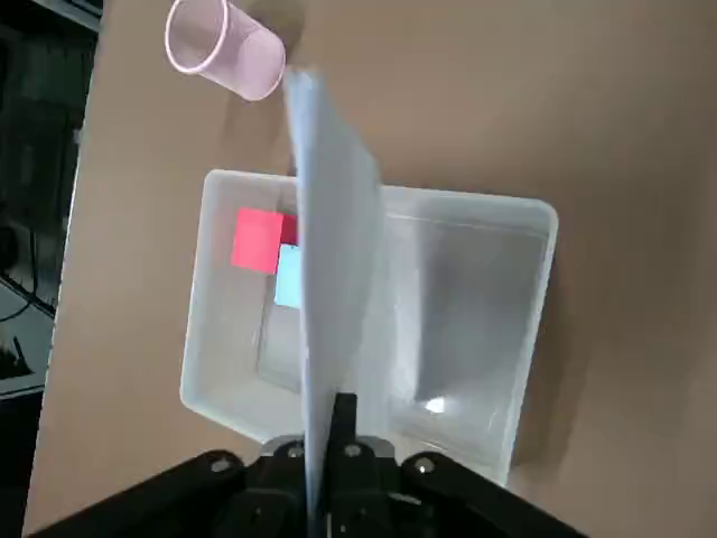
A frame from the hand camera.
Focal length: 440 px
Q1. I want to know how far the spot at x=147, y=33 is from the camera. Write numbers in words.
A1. Sixty-two centimetres.

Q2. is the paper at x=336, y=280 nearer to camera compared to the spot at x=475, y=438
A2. Yes.

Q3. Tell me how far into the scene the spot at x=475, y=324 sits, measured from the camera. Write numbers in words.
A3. Forty centimetres.

